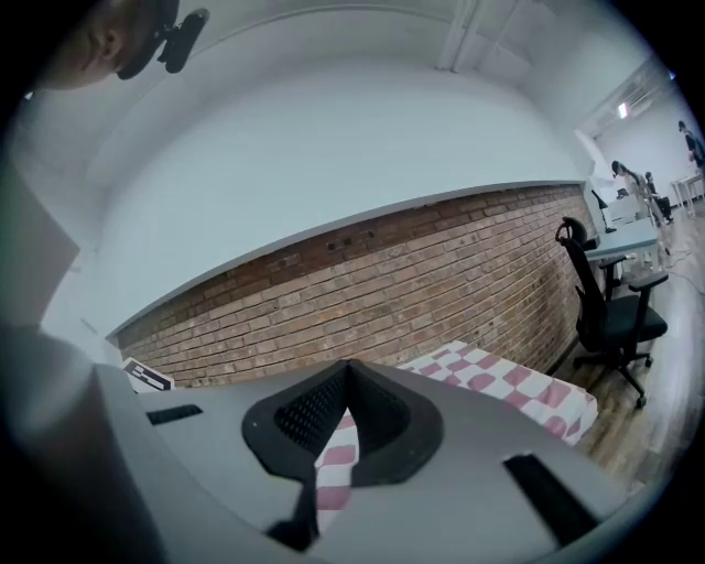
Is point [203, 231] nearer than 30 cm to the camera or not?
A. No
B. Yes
A.
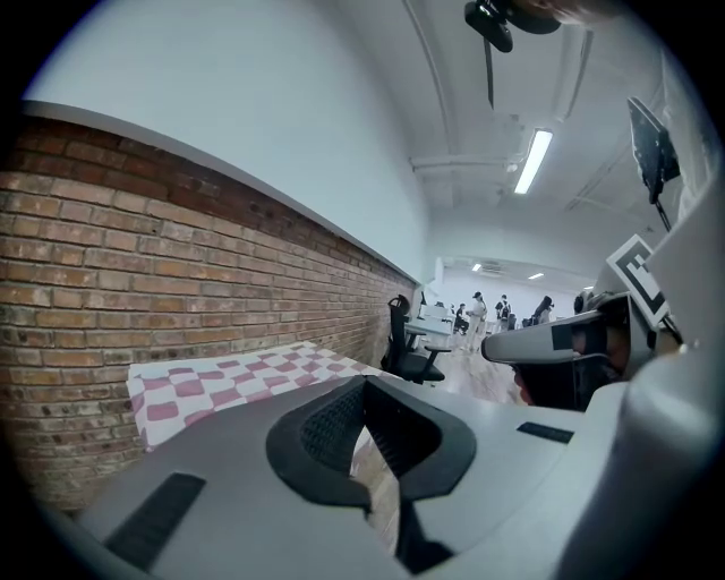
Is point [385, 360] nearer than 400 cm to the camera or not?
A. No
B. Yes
B.
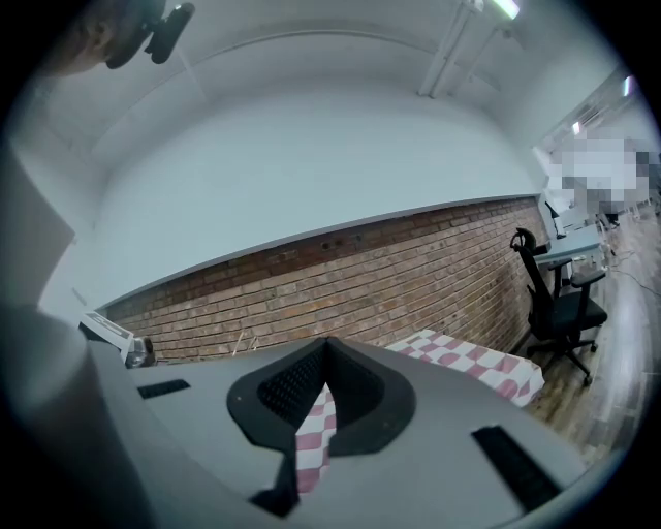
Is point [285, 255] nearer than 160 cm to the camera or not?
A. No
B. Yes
B.
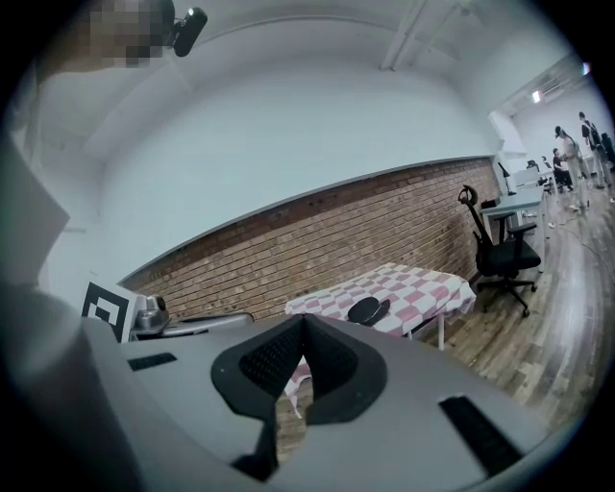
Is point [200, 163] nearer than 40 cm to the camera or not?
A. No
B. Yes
A.
